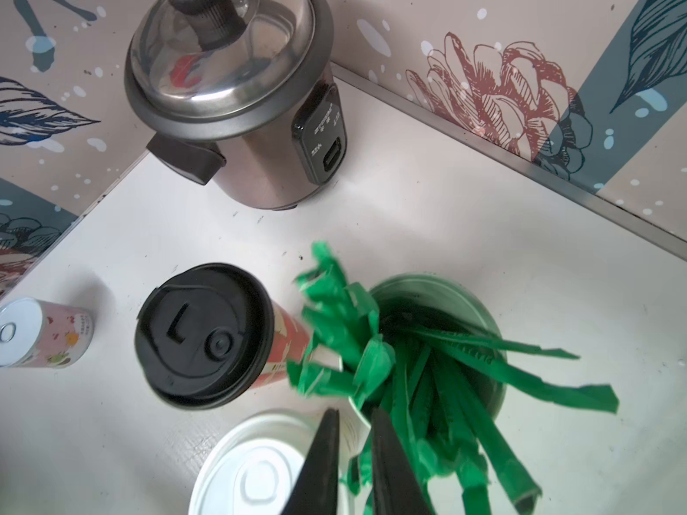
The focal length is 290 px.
If the picture stays fixed, which way must the frame move to put the black lid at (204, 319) in the centre, right or left?
a) left b) right
a
Which side should I shove the black lid from, right or left, so it slides out of the frame across the closer side edge?
a) left b) right
b
